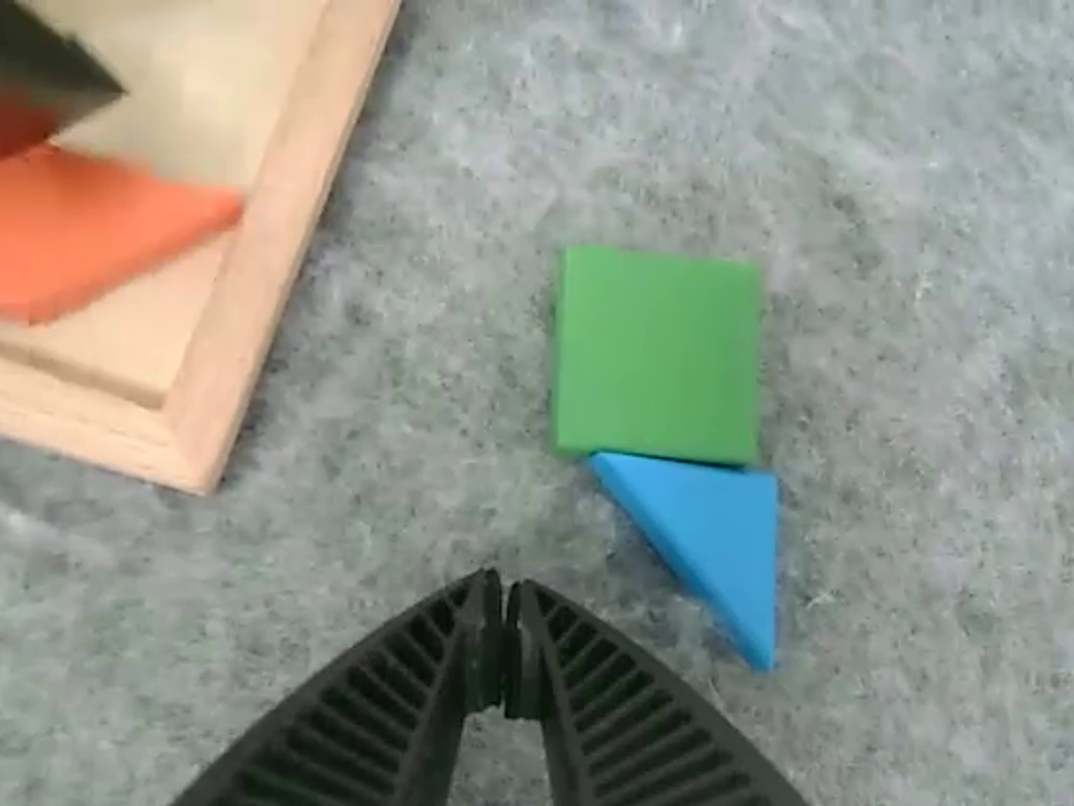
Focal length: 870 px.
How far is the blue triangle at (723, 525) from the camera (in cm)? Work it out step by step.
True size ≈ 2.5 cm
Edges: (671, 570), (776, 482)
Size in pixels = √((776 - 671)² + (570 - 482)²) = 137 px
Distance from the camera = focal length · true size / size in pixels = 870 · 2.5 / 137 = 15.9 cm
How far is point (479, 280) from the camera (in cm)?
15.6
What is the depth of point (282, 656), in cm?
13.7
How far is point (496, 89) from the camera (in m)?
0.162
